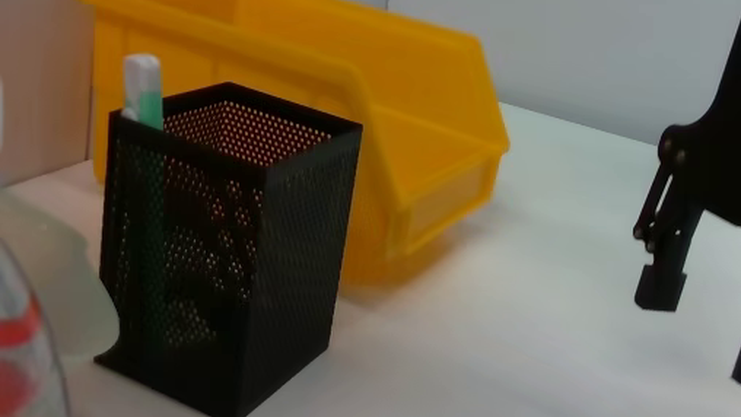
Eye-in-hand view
Grasp planning: width of the pen holder? -> 9.8 centimetres.
Distance of the pen holder from the lens? -> 32.3 centimetres.
